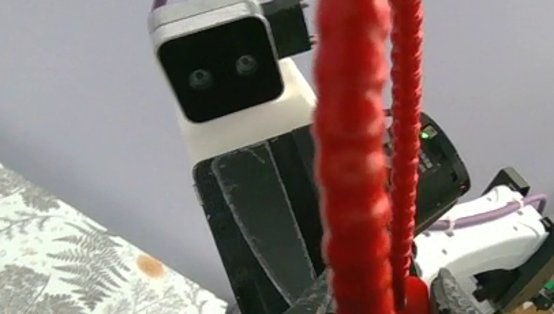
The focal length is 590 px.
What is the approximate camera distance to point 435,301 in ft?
0.365

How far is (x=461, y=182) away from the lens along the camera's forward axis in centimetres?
31.0

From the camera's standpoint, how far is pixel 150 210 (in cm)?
88.0

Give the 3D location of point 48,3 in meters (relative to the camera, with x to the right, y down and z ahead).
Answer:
(-0.269, -0.183, 0.793)

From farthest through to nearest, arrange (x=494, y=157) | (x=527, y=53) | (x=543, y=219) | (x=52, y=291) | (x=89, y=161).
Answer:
1. (x=89, y=161)
2. (x=494, y=157)
3. (x=527, y=53)
4. (x=52, y=291)
5. (x=543, y=219)

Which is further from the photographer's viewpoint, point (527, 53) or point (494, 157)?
point (494, 157)

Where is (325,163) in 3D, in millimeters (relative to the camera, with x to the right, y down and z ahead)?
(6, 1, 73)

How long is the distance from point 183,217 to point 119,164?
112 mm

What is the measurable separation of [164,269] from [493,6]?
572 millimetres

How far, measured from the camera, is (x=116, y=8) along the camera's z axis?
0.788m

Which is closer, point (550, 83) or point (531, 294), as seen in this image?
point (531, 294)

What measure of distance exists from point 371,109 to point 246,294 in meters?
0.172

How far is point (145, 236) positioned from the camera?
2.932ft

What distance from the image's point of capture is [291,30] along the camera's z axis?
23.9 cm

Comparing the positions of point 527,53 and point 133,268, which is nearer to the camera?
point 527,53

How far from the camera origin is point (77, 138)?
85.0cm

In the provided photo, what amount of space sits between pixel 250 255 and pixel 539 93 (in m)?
0.670

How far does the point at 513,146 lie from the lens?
0.798 m

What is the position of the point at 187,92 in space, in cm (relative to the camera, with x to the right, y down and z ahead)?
(-3.3, -2.4, 24.0)

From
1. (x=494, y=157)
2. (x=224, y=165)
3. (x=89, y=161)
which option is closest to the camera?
(x=224, y=165)

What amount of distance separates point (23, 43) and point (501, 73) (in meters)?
0.610

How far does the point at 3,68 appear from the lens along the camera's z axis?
0.824m

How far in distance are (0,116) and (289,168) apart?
0.718m
